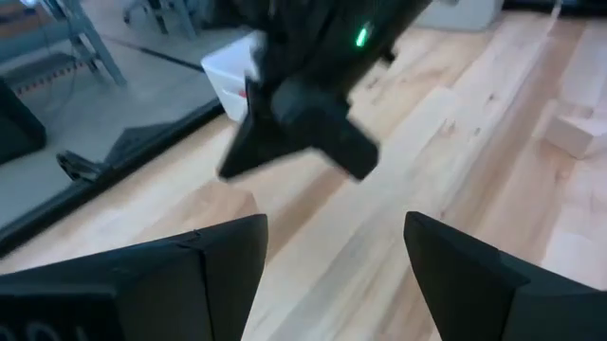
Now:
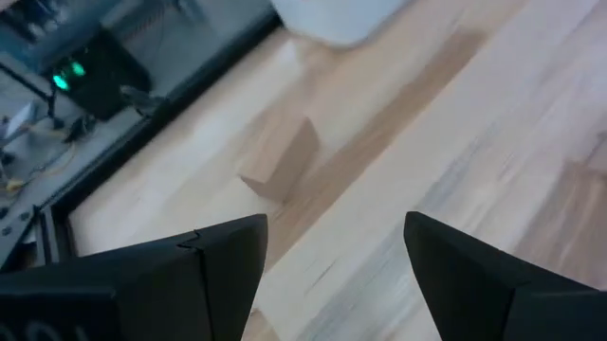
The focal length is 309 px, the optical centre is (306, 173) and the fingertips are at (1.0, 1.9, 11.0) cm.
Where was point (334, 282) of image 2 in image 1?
[275, 321]
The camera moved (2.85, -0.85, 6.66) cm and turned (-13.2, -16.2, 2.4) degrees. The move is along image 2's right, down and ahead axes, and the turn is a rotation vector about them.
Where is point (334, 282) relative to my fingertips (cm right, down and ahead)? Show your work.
In image 1: (275, 321)
Lens distortion: small
Without the rotation = (275, 321) rotated by (13.2, 16.2, -2.4) degrees = (367, 241)
Disparity in y = 241 - 282 = -41 px
Pixels from centre = 241 - 173 = 68 px
Depth = (focal length · move down - pixels from centre · move ahead) / disparity = (309 · (-0.85) - 68 · 6.66) / (-41) = (-262.65 - 452.88) / (-41) = -715.53 / (-41) = 17.5 cm
Right of the camera = (x - centre x) · depth / focal length = (334 - 306) · 17.5 / 309 = 1.6 cm
Down from the camera = (y - centre y) · depth / focal length = (282 - 173) · 17.5 / 309 = 6.2 cm
Offset = (right, down, depth) - fingertips = (1.6, 6.2, 17.5) - (1.0, 1.9, 11.0) = (0.6, 4.3, 6.5) cm
Is that point where the fingertips would close? no
